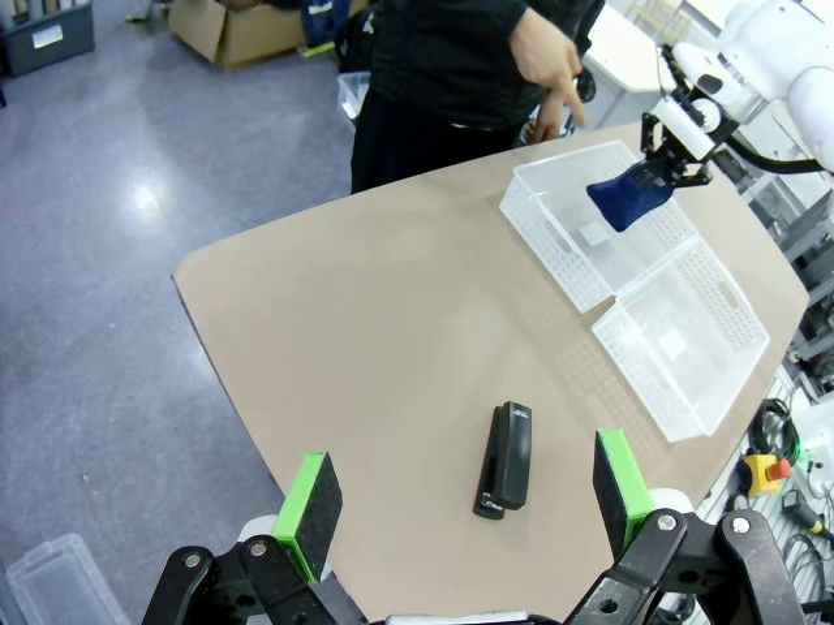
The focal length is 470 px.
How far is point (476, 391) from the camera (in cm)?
51.2
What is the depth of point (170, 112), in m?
1.70
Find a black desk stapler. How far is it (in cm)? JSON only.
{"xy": [504, 474], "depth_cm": 42.3}
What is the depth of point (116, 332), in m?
1.24
